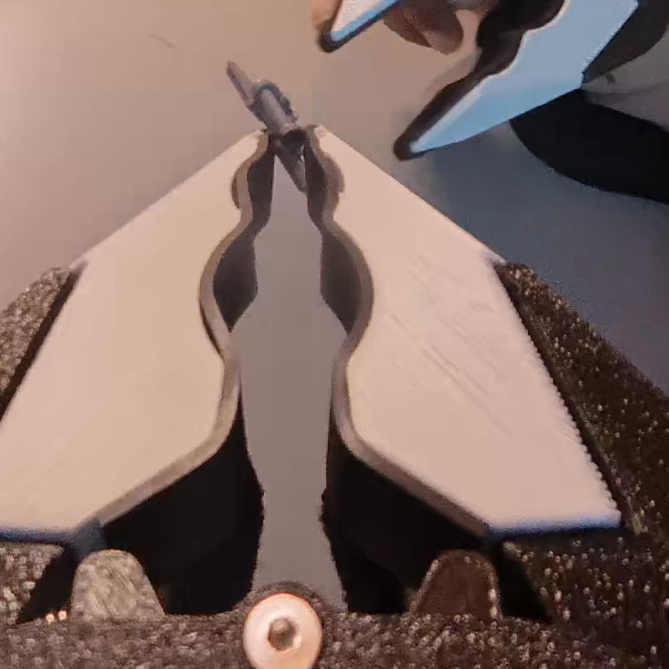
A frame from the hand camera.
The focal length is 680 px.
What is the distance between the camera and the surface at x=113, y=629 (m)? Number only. 0.057
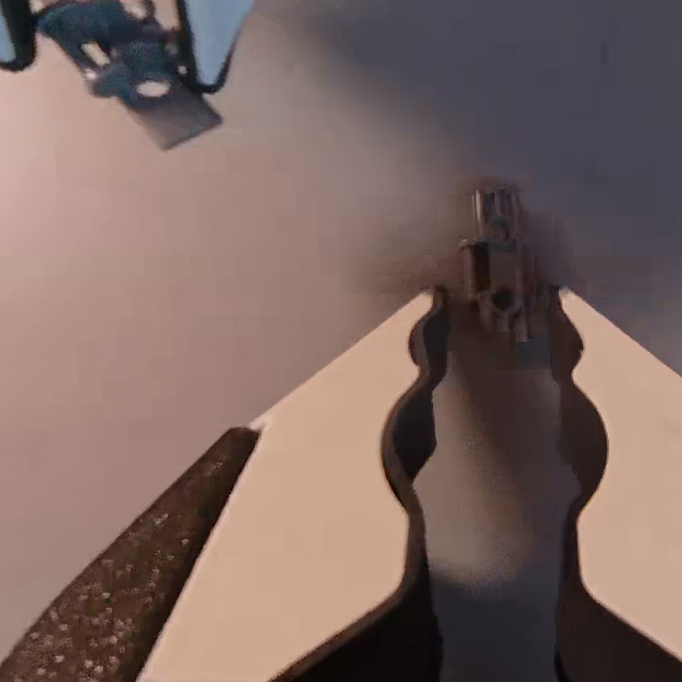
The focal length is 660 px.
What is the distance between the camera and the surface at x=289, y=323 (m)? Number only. 0.159
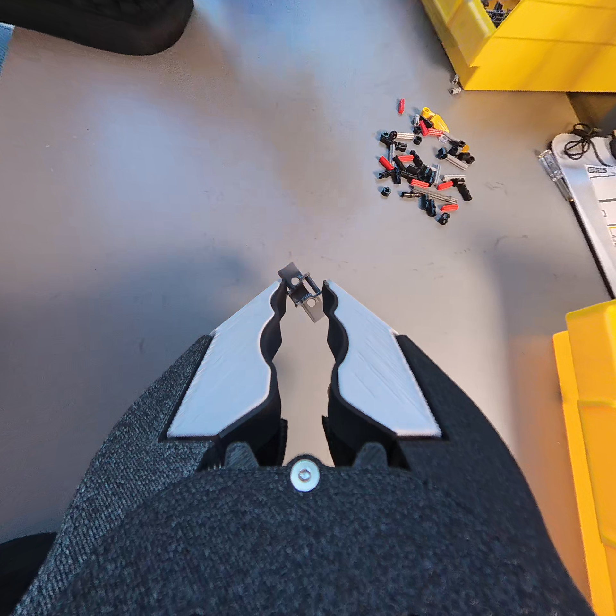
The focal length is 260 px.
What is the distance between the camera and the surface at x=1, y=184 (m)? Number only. 0.176
